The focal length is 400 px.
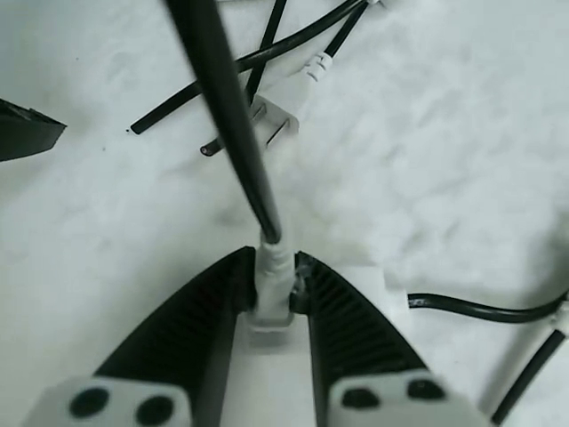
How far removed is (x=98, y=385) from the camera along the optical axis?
0.253 ft

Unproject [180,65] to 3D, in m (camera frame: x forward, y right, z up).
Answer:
(0.192, -0.053, 0.071)

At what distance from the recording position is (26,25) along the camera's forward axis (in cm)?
20.3

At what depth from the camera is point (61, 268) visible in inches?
6.83

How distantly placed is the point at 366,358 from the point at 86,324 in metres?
0.130

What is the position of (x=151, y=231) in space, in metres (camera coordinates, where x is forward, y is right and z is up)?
(0.175, -0.061, -0.008)

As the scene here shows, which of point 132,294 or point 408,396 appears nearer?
point 408,396

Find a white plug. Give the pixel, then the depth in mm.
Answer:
(271, 302), 128 mm

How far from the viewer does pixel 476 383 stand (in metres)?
0.152

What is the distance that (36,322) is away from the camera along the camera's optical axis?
0.169 m

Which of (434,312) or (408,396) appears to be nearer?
(408,396)

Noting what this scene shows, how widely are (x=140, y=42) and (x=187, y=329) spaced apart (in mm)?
157

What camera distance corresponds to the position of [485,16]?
0.190 metres

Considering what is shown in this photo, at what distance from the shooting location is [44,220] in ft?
0.586

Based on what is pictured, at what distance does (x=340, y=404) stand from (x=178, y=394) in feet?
0.100

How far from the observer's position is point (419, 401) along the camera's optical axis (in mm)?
75

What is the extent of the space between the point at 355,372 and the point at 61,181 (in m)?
0.160
